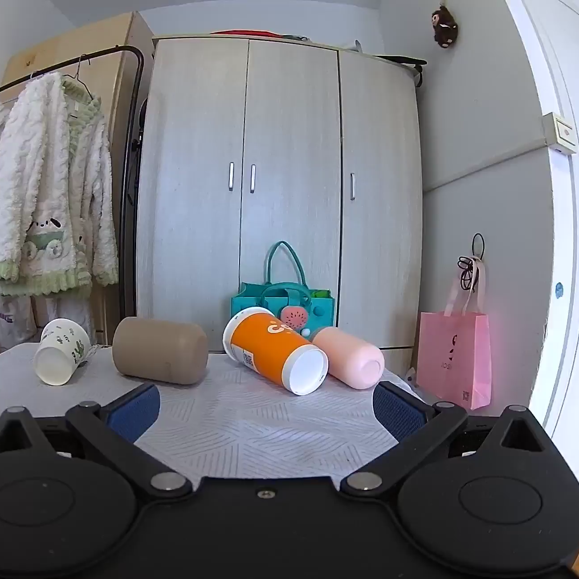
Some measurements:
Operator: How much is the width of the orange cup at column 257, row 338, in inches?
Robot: 2.6 inches.
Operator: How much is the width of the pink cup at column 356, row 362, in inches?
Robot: 2.2 inches.
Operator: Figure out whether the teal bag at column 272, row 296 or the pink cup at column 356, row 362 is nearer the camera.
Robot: The pink cup.
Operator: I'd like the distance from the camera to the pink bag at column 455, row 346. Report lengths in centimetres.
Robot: 84.6 centimetres.
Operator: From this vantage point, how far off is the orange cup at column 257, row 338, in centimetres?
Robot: 41.2 centimetres.
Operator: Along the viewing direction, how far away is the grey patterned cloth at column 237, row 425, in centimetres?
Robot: 29.8 centimetres.
